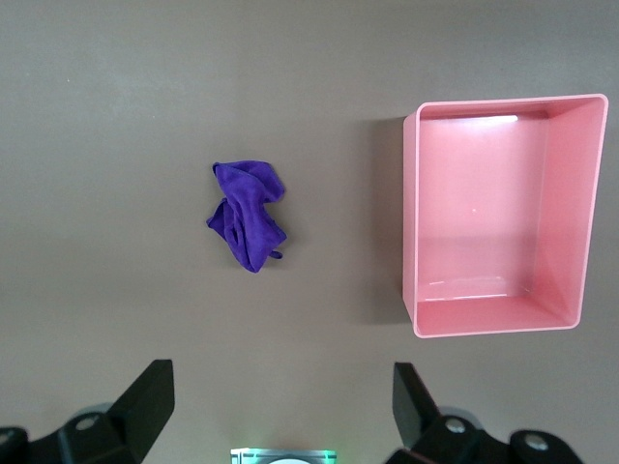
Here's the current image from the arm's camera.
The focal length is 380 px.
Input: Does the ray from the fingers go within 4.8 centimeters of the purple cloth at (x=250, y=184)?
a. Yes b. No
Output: b
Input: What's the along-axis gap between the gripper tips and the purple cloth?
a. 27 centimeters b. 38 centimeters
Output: b
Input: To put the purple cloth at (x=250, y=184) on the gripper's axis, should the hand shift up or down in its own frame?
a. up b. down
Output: a
